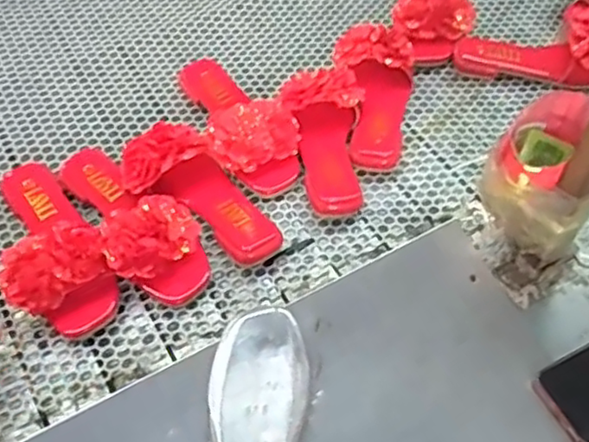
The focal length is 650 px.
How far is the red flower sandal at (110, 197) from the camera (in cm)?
71.7
